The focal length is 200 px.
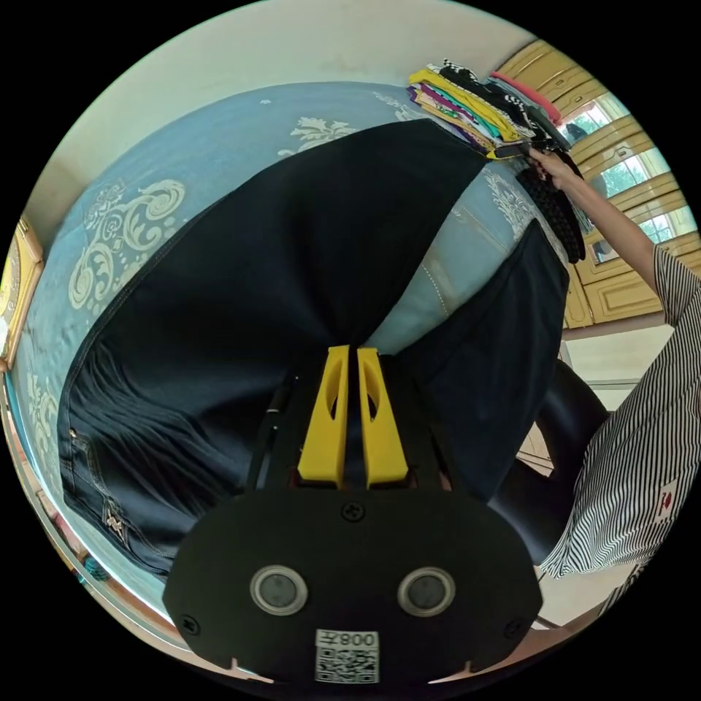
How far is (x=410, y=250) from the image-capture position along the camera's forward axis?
0.916ft

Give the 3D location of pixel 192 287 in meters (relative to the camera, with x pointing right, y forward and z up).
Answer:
(-0.207, 0.205, 0.090)

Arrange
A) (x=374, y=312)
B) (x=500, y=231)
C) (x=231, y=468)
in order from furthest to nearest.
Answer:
(x=500, y=231)
(x=374, y=312)
(x=231, y=468)

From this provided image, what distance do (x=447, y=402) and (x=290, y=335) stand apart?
23.0cm

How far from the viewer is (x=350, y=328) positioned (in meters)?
0.243

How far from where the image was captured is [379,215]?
0.267 metres

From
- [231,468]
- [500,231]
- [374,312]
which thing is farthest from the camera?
[500,231]

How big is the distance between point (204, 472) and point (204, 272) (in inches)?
9.66

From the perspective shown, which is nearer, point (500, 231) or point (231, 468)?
point (231, 468)

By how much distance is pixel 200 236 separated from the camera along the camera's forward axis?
0.654 ft

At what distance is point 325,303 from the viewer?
236mm

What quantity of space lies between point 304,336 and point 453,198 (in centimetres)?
42.7

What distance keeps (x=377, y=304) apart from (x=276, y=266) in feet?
0.442

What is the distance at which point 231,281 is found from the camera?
0.726ft

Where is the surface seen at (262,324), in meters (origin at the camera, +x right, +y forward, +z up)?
(-0.109, 0.229, 0.039)

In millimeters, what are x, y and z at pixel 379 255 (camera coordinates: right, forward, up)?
(35, 262, 141)

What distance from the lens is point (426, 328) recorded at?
0.927ft

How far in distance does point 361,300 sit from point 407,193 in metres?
0.241

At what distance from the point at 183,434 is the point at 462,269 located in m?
0.479

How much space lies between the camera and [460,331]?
0.938 feet

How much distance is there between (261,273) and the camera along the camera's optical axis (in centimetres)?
21.5

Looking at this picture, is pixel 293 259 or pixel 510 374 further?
pixel 510 374

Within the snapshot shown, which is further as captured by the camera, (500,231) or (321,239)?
(500,231)
